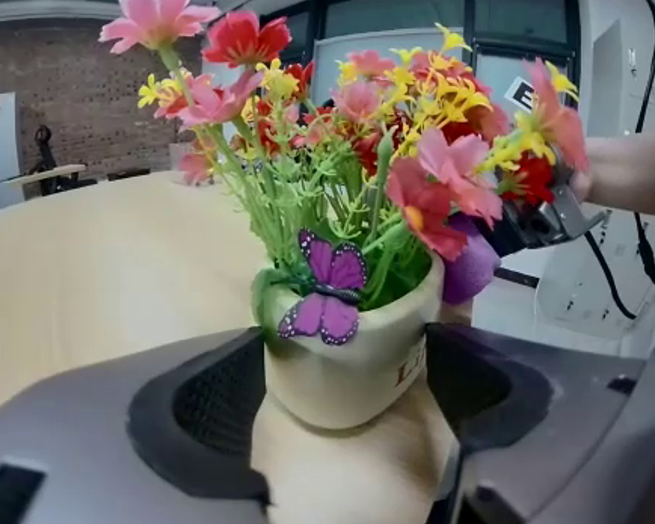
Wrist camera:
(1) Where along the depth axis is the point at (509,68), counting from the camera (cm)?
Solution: About 112.2cm.
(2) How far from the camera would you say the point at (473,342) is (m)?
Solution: About 0.074m.
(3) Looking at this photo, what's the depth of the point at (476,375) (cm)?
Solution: About 6.9cm.
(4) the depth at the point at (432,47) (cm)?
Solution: About 135.8cm.
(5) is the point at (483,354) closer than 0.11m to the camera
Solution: Yes.
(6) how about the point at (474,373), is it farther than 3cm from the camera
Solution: Yes.
